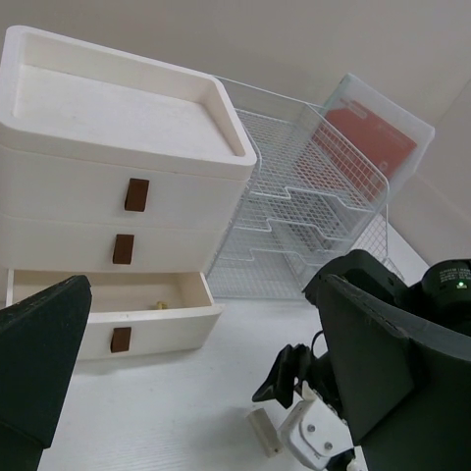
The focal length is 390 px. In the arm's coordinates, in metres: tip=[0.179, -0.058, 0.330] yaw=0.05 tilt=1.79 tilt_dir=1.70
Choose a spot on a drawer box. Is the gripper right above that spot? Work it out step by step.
Drawer box: pixel (28, 244)
Where the gripper would land: below the picture
Offset right in the picture: about -0.134 m
Offset up in the picture: about 0.217 m
Picture right, in the arm's axes = (cos(yaw), sin(yaw)) = (cos(0.05), sin(0.05)) = (0.999, 0.050)
Picture up, in the arm's axes = (-sin(yaw), cos(yaw)) = (-0.050, 0.999)
Move = offset right * picture right + offset up * picture up = -0.134 * (0.999, 0.050) + 0.217 * (-0.050, 0.999) = (-0.145, 0.210) m
Target = tip + move = (0.179, -0.058) + (-0.145, 0.210) = (0.034, 0.152) m
Length of the move = sqrt((-0.145)^2 + 0.210^2) = 0.255 m
Lined up (within 0.02 m)? 0.255 >= 0.02, so no
